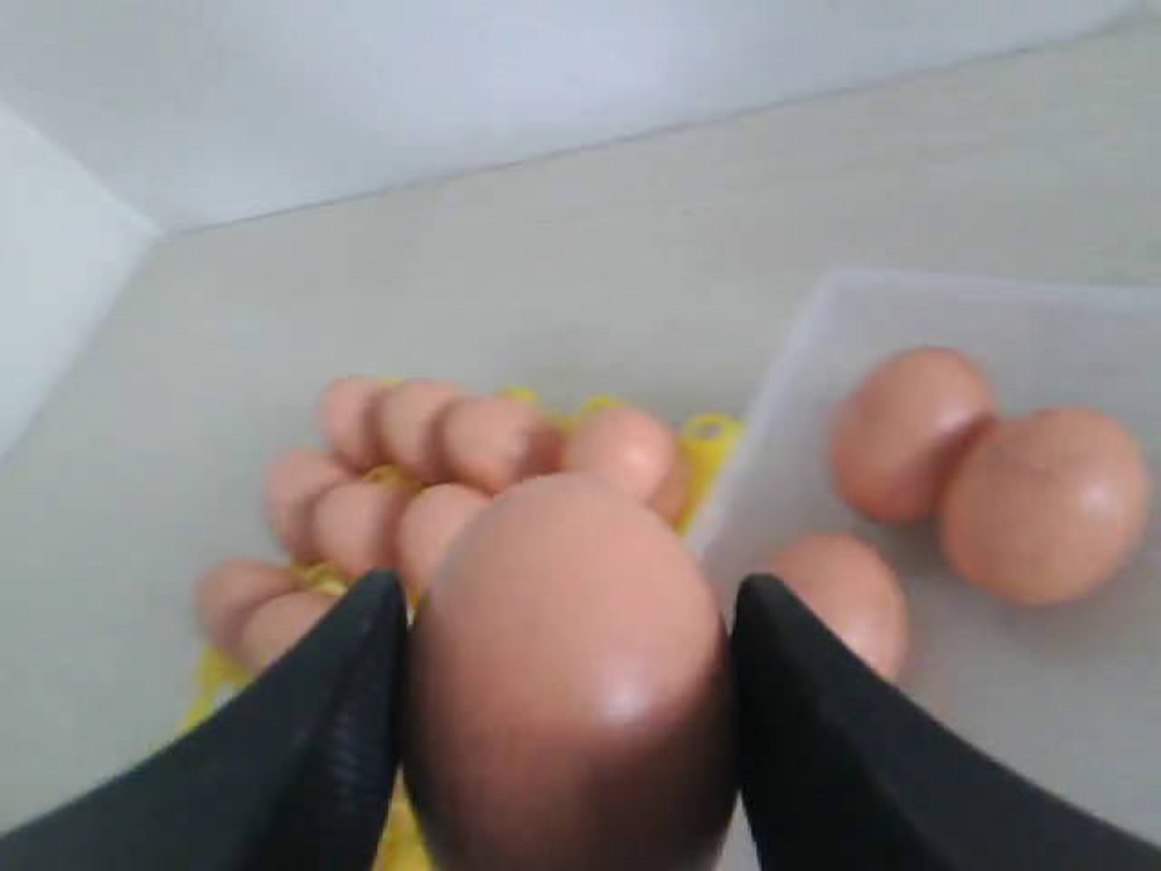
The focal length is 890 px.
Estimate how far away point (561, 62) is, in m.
0.492
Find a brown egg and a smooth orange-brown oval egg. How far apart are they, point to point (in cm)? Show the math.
Brown egg: pixel (1045, 503), depth ≈ 22.9 cm
Smooth orange-brown oval egg: pixel (300, 472), depth ≈ 37.4 cm
Offset in the image plane ≈ 23.4 cm
Depth offset = 37.4 − 22.9 = 14.5 cm
Straight-line distance = √(offset in the image plane² + depth offset²) = √(23.4² + 14.5²) = 27.5 cm
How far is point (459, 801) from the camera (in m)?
0.092
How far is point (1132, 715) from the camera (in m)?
0.227
